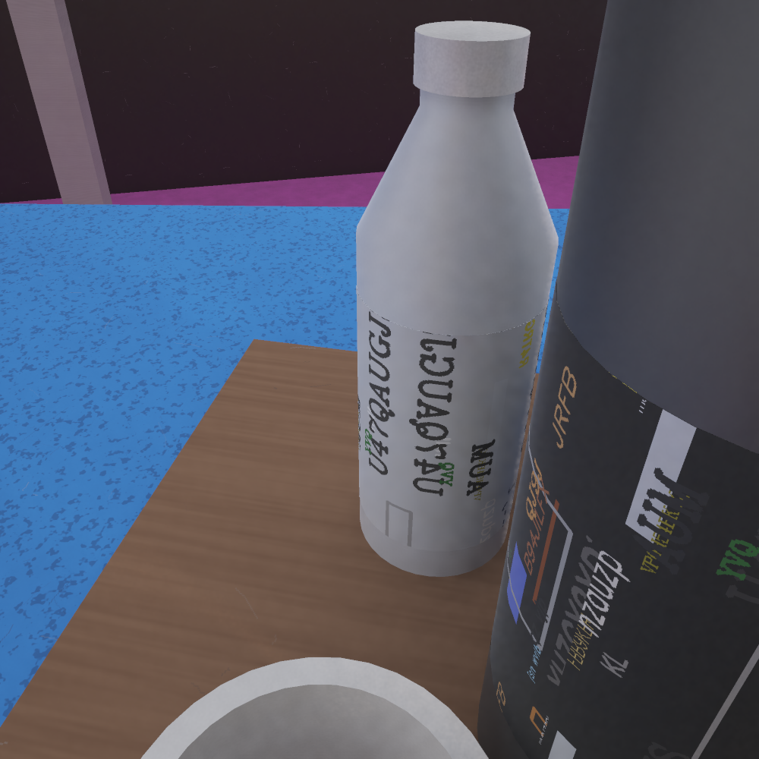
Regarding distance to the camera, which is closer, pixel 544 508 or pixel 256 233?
pixel 544 508

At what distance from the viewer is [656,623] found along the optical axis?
0.381ft

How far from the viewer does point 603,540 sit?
118 mm

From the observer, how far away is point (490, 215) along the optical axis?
18.3 centimetres

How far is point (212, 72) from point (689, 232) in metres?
2.77

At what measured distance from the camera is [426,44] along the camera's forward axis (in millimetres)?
171

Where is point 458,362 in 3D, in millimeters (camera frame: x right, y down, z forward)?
(23, -5, 201)

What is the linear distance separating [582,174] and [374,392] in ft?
0.42

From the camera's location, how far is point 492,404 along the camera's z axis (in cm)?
21.4

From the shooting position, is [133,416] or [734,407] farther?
[133,416]

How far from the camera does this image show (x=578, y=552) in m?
0.12

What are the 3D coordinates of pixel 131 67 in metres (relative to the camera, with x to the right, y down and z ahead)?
(-0.898, -1.129, 2.450)

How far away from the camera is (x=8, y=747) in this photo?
20.9cm

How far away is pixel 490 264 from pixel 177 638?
16.9 cm

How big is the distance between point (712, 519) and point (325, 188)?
109.58 inches

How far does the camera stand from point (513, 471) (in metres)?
0.25

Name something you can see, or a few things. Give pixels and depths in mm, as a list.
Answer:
- bottle [451,307]: 191 mm

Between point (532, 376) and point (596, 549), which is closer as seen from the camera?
point (596, 549)
